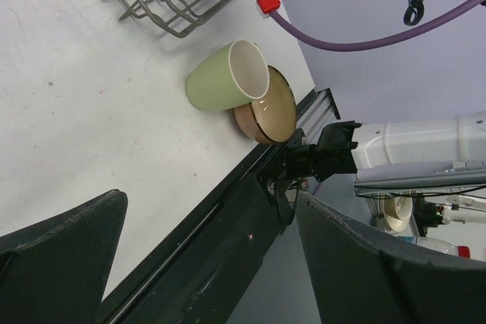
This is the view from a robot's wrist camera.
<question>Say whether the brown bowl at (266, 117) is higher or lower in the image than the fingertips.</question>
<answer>higher</answer>
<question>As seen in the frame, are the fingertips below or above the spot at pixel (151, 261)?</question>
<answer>above</answer>
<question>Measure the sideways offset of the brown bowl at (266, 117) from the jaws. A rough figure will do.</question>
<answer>right: 0.08 metres</answer>
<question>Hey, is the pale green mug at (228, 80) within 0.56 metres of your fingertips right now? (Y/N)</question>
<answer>Y</answer>
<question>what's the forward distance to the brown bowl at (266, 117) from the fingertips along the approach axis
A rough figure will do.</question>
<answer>0.31 metres</answer>
